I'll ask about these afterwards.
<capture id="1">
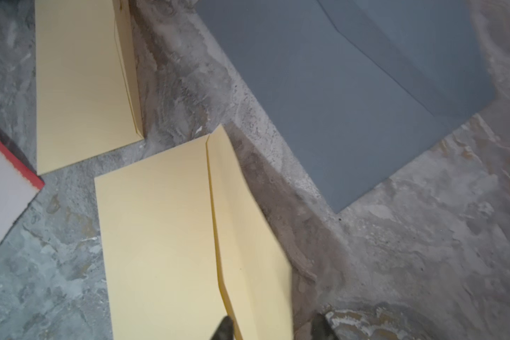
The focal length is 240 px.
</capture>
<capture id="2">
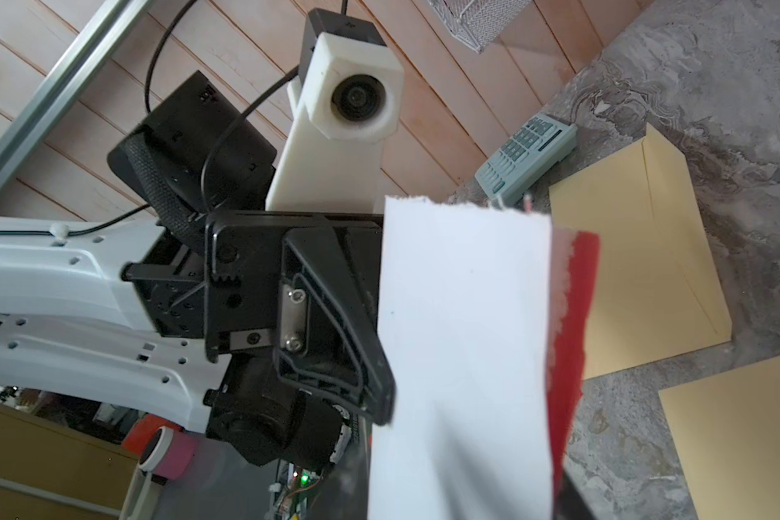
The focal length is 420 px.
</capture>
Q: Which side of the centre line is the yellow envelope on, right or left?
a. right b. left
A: a
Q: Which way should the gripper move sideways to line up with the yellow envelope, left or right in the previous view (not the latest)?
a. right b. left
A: b
